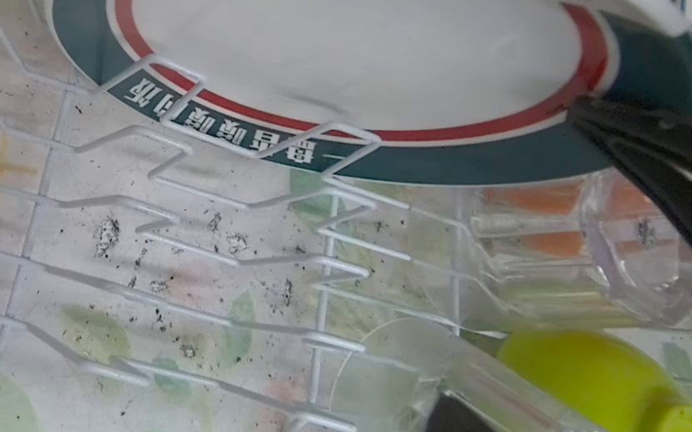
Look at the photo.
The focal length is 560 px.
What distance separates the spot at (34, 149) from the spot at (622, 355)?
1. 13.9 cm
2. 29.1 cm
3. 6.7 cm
2.
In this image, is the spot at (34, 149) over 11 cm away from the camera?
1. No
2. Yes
2.
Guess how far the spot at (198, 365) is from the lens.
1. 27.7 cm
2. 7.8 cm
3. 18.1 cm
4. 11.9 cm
1.
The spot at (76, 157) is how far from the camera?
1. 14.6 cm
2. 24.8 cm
2.
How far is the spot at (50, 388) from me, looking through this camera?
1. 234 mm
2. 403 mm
1.
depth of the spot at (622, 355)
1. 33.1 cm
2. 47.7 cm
1.
